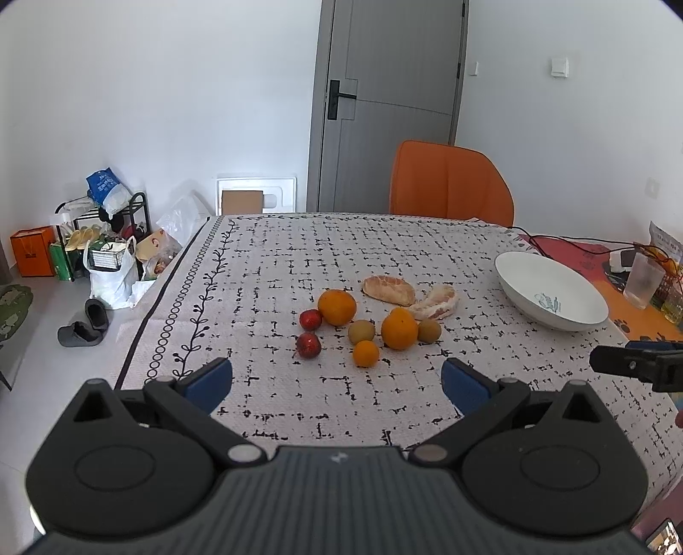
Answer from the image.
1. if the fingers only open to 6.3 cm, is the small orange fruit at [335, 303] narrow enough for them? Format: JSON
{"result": true}
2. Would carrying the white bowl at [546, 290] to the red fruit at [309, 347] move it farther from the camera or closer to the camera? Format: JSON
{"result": "closer"}
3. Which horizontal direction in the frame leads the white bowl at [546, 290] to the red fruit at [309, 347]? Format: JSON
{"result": "left"}
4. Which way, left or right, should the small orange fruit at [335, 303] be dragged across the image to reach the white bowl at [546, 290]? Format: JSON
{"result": "right"}
